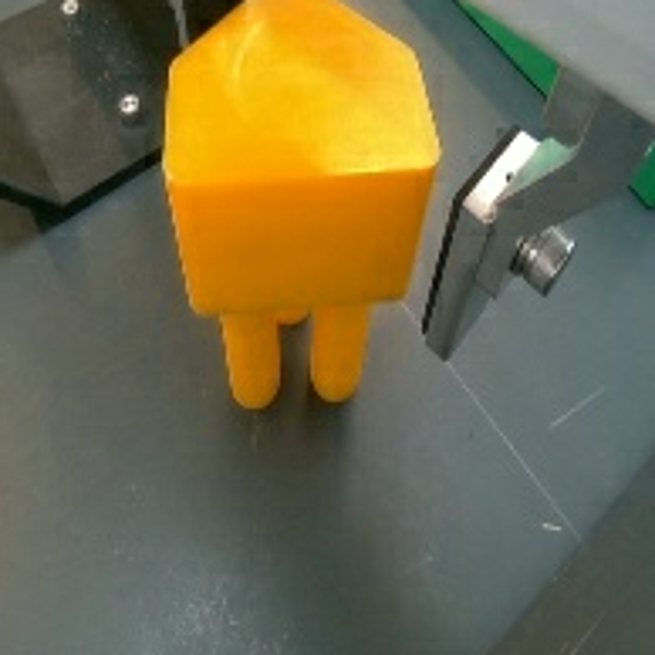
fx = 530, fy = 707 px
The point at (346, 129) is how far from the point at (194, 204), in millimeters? 37
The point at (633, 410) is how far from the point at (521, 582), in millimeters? 72
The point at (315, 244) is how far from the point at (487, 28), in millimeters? 227
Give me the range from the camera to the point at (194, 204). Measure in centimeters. 11.4
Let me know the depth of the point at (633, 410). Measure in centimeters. 21.0
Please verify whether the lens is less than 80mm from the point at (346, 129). No.
